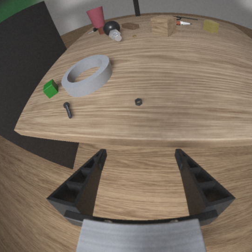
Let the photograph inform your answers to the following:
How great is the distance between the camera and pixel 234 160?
600 millimetres

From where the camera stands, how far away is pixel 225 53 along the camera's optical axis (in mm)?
198

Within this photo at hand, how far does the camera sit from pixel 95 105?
19.1 cm

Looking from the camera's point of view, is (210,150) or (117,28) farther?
(210,150)

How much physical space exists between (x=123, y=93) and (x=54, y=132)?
0.429ft

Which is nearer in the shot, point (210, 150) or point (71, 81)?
point (71, 81)

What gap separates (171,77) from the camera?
0.185 m

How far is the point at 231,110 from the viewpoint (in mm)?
131

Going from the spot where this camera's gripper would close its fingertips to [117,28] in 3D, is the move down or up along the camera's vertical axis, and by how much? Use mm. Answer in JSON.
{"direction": "up", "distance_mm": 337}

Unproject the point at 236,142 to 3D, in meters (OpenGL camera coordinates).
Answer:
(0.148, -0.022, -0.118)

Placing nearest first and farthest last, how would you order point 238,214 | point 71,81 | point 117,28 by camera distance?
point 71,81 → point 117,28 → point 238,214

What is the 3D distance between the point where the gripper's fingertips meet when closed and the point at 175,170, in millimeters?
693

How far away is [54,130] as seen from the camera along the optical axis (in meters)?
0.188

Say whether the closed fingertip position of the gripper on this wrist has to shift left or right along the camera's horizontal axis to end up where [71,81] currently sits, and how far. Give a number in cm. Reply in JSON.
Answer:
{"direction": "left", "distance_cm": 13.2}

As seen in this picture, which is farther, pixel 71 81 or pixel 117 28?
pixel 117 28

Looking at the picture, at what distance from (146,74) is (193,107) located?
9.9cm

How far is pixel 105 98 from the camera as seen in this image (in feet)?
0.634

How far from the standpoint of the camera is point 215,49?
21.0 cm

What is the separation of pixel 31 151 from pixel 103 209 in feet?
1.834

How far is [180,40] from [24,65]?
0.695m

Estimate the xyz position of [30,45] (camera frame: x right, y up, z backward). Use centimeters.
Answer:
(-52.8, 42.1, -43.3)

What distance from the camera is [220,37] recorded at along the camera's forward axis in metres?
0.243

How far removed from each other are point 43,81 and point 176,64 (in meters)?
0.364

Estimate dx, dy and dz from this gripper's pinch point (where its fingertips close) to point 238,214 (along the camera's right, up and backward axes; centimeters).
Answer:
(69.0, -56.5, -29.1)

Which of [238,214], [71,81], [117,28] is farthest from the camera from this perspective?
[238,214]

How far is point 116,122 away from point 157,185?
2.187 ft

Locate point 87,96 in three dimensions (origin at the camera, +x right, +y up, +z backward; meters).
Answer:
(-0.067, 0.051, -0.206)
